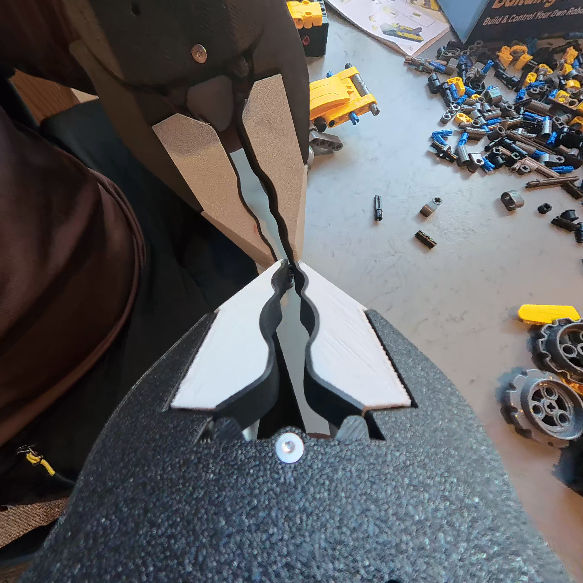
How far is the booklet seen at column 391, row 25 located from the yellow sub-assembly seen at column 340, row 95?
About 170 millimeters

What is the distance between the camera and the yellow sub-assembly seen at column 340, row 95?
About 183 millimeters

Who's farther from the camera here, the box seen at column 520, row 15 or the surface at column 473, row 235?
The box seen at column 520, row 15

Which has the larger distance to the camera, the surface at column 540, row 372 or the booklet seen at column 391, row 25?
The booklet seen at column 391, row 25

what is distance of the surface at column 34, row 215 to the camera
About 182 millimeters

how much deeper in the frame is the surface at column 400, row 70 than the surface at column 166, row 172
About 124 millimeters

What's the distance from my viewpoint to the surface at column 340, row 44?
About 252 millimeters

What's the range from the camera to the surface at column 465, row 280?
About 173 millimeters

